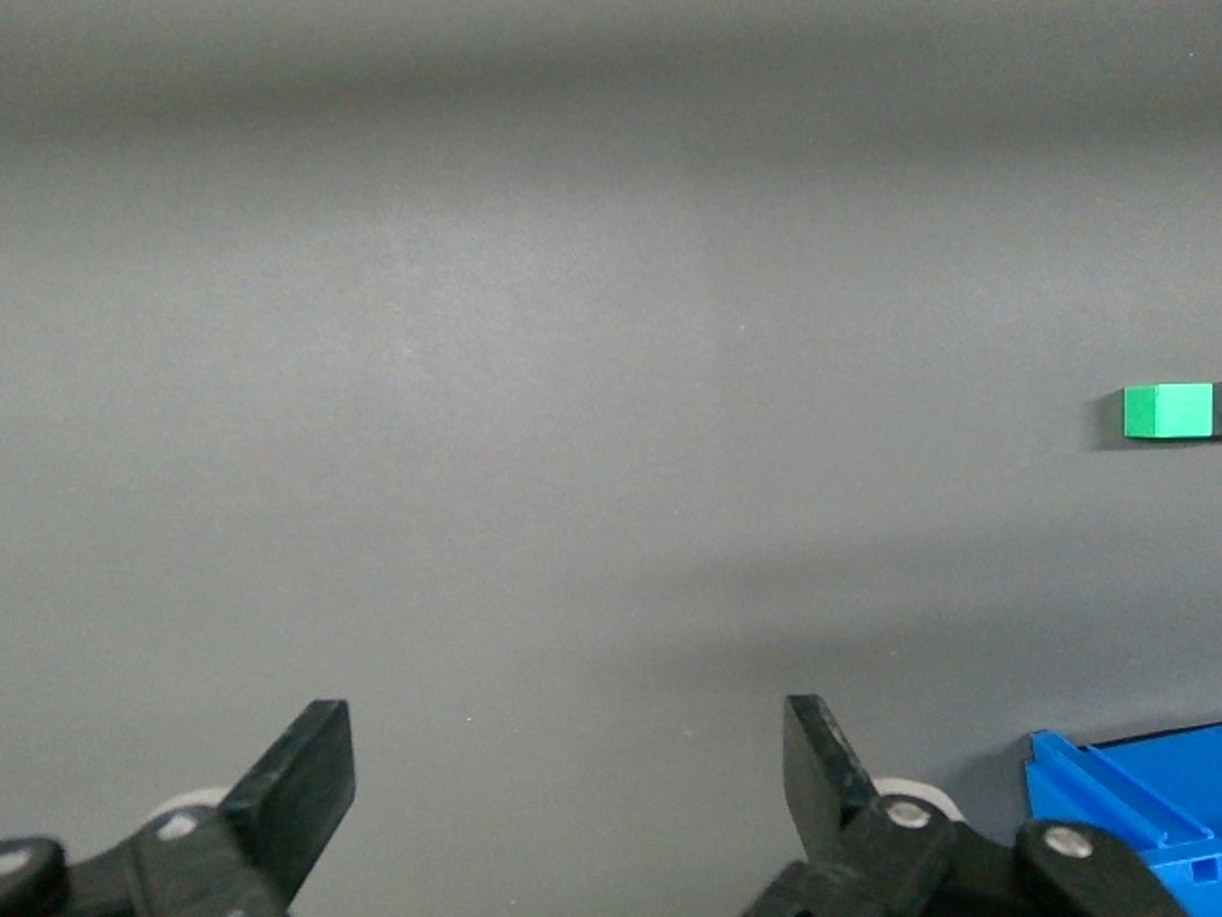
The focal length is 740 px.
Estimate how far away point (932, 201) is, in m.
0.52
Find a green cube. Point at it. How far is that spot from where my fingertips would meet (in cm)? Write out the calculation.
Where the fingertips would meet: at (570, 746), depth ~ 16.4 cm
Green cube: at (1173, 409), depth ~ 50.5 cm
Forward = object depth - fingertip depth = 50.5 - 16.4 = 34.1 cm
Right of the fingertips ~ 39.3 cm
Down from the fingertips ~ -10.1 cm
Straight-line distance = sqrt(forward**2 + right**2 + down**2) = sqrt(34.1**2 + 39.3**2 + (-10.1)**2) = 53.0 cm
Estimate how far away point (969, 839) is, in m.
0.11
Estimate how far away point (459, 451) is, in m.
0.53
